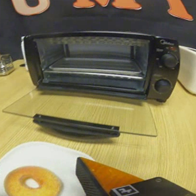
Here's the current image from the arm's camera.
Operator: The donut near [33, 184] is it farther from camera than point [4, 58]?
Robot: no
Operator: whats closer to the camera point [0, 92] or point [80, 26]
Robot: point [0, 92]
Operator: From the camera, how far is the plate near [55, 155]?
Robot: roughly 20.9 centimeters
